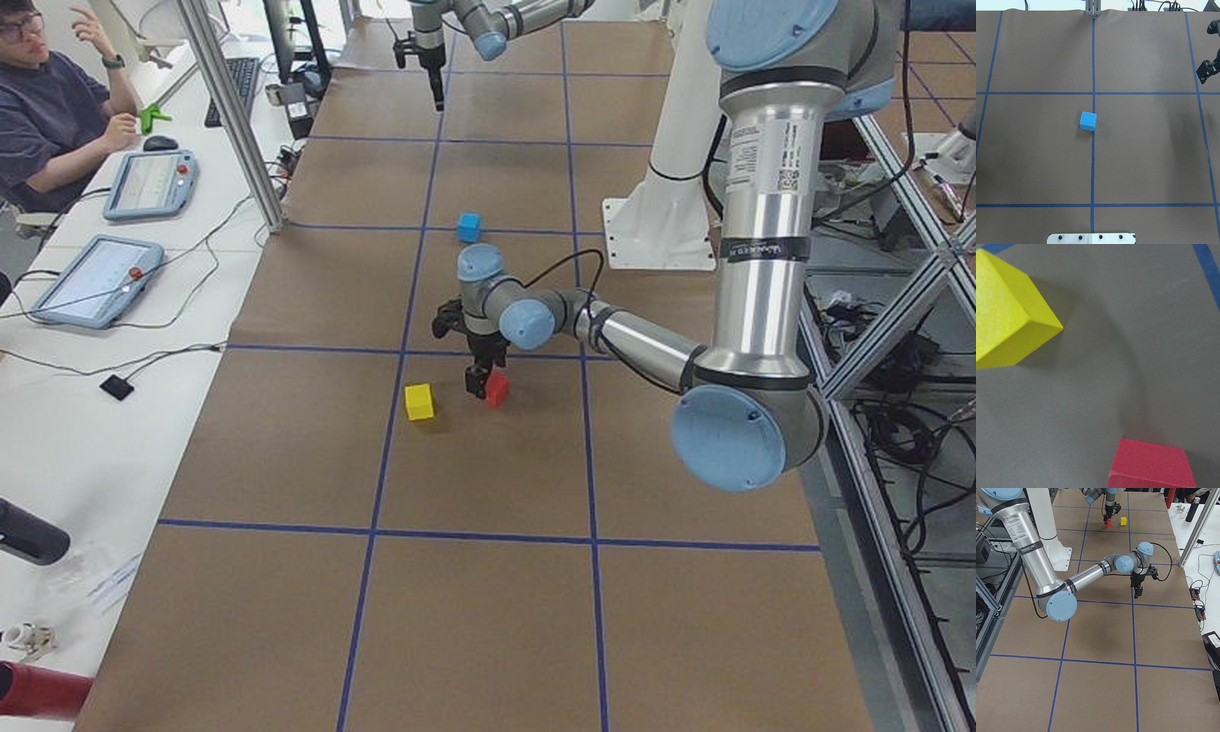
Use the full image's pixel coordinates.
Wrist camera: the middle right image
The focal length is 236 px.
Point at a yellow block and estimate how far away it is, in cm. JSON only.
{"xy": [1003, 320], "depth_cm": 12.8}
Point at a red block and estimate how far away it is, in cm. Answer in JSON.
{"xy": [1150, 463], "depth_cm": 15.0}
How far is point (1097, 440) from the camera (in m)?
0.18
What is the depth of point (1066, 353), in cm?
17.9
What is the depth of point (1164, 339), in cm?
17.3
